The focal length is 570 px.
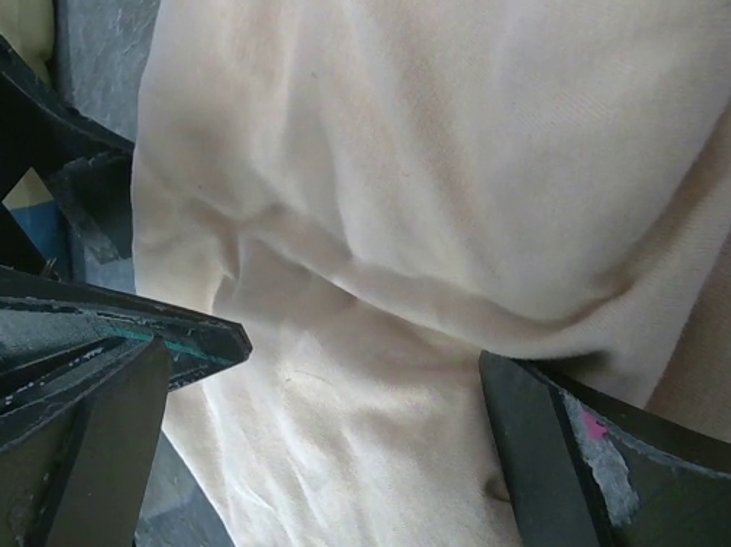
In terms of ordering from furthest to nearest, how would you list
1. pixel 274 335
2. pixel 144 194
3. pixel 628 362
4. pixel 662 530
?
1. pixel 144 194
2. pixel 274 335
3. pixel 628 362
4. pixel 662 530

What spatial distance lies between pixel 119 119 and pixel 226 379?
9.03 inches

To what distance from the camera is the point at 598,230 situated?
0.10 meters

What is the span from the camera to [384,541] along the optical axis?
0.16m

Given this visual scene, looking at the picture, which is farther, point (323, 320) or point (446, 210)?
point (323, 320)

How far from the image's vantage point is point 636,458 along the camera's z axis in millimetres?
78

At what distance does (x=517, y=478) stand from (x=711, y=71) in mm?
87

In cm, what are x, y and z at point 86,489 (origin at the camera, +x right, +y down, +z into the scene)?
(-4.9, 3.8, 9.6)

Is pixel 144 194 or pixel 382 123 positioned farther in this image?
pixel 144 194

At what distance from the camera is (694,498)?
66mm

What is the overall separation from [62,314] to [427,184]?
0.10 metres

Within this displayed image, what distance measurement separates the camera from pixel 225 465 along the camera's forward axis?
9.00 inches

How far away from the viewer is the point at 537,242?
0.11 metres

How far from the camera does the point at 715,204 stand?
0.316ft

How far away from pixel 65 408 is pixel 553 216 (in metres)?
0.10

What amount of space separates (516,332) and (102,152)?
178 mm

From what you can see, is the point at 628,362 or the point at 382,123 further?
the point at 382,123

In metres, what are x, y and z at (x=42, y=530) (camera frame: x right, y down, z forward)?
(-0.049, 0.039, 0.082)

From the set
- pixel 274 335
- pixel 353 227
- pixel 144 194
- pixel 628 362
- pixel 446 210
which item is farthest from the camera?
pixel 144 194

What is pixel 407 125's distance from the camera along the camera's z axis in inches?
5.37

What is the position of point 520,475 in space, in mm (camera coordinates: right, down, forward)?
(34, 44, 124)

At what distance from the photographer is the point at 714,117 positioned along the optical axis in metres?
0.09

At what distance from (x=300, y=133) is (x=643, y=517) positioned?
0.14 metres
